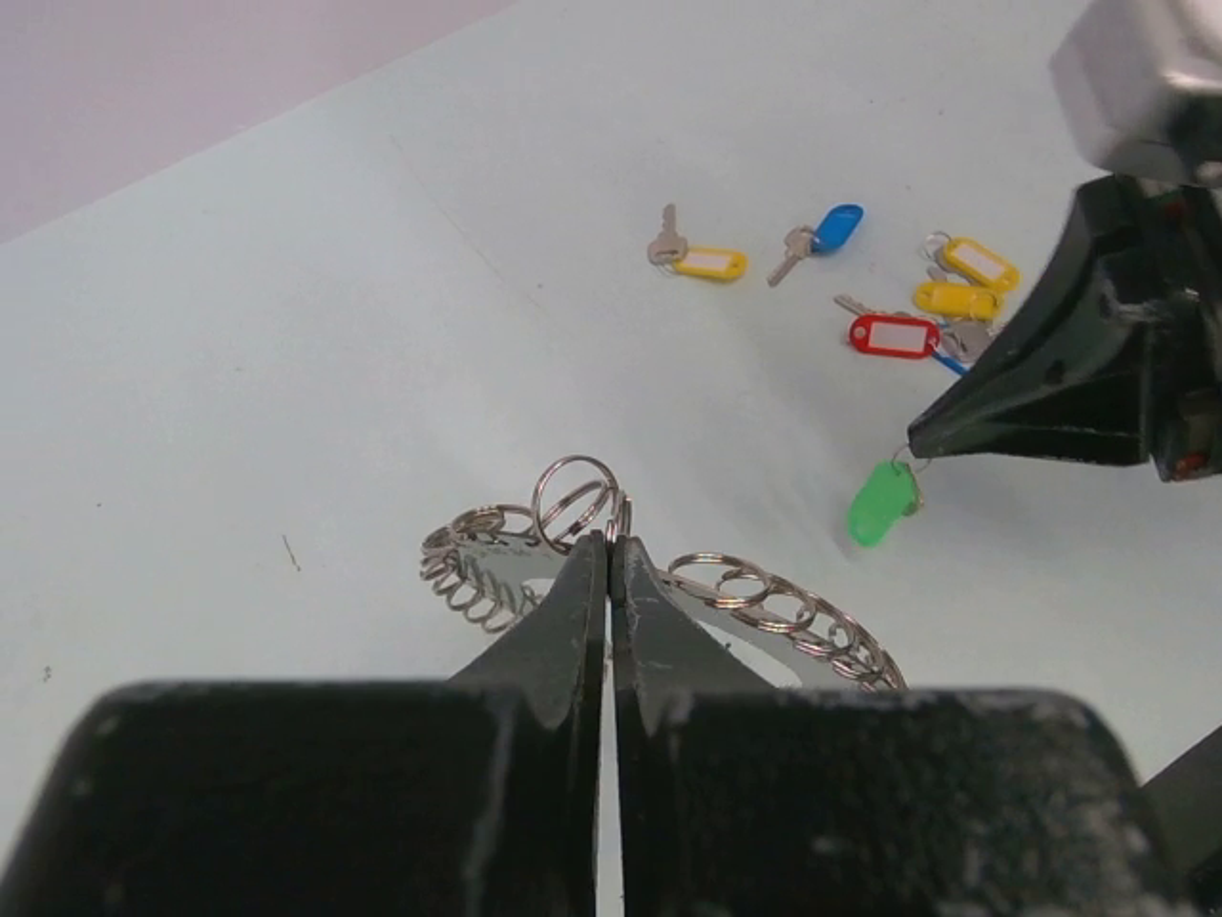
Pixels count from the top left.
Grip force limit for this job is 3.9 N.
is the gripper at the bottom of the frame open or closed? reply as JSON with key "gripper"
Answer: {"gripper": "closed"}
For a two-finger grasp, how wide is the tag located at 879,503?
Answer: ~0.9 inches
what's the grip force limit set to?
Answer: The grip force limit is 3.9 N.
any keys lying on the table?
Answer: Yes, there are several metal keys on the table.
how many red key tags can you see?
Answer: One red tag.
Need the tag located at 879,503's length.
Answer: ~1.7 inches
